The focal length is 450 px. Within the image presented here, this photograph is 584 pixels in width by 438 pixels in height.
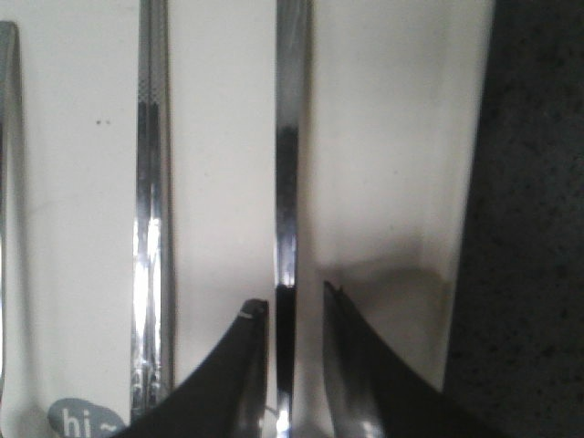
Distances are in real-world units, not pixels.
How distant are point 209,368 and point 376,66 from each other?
91 mm

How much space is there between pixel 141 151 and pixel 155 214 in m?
0.02

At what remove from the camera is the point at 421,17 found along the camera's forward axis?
123 millimetres

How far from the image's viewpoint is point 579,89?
11.7 cm

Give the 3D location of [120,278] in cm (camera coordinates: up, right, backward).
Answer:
(-2.4, -5.7, -15.2)

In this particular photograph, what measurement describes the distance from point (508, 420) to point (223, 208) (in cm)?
10.1

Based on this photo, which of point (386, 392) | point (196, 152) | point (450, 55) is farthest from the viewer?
point (196, 152)

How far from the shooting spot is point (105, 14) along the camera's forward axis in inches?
5.83

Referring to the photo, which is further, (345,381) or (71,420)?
(71,420)

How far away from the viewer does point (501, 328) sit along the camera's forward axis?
124 mm

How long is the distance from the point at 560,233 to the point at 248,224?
87 millimetres

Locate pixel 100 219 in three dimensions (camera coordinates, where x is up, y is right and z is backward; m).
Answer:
(-0.004, -0.064, -0.153)

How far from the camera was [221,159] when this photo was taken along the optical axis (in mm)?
141

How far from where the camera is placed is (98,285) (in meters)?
0.15

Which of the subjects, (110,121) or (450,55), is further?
(110,121)

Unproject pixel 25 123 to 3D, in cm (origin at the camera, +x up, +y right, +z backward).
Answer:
(3.0, -9.2, -15.9)

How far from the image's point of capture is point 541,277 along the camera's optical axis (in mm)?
121

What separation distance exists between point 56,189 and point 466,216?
5.27 inches

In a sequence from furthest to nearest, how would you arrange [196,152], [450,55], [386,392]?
1. [196,152]
2. [450,55]
3. [386,392]

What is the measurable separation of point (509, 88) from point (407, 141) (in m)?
0.03

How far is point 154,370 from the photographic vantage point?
0.493 feet

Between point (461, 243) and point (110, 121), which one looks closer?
point (461, 243)

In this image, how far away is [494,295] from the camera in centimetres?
12.4
